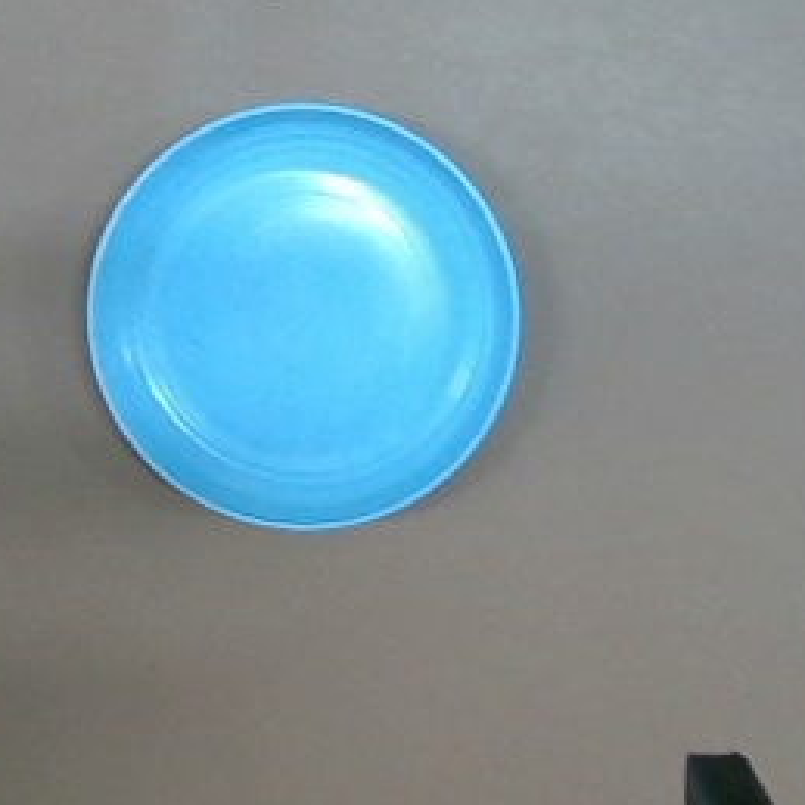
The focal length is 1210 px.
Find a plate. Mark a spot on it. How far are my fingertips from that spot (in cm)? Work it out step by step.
Where the fingertips would meet: pixel (332, 778), depth ≈ 16.4 cm
Plate: pixel (303, 296), depth ≈ 55.7 cm
Ahead = object depth − fingertip depth = 55.7 − 16.4 = 39.3 cm
Right of the fingertips ≈ -3.9 cm
Down from the fingertips ≈ -8.0 cm
Straight-line distance = √(ahead² + right² + down²) = √(39.3² + (-3.9)² + (-8.0)²) = 40.3 cm
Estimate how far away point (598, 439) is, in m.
0.577
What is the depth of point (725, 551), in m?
0.587
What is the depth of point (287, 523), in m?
0.560
